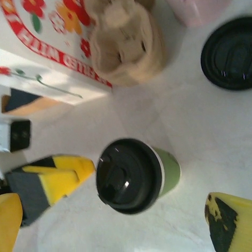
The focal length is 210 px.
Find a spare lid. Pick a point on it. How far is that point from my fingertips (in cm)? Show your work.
Where the fingertips would meet: pixel (112, 203), depth: about 9.3 cm
Spare lid: pixel (241, 52), depth: about 26.9 cm
Forward = object depth - fingertip depth = 26.9 - 9.3 = 17.6 cm
Right of the fingertips: about 17.0 cm
Down from the fingertips: about -12.9 cm
Total distance = sqrt(forward^2 + right^2 + down^2) = sqrt(17.6^2 + 17.0^2 + (-12.9)^2) = 27.7 cm
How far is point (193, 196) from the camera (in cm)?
30.7
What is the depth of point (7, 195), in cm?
8.7
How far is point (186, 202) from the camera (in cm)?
31.1
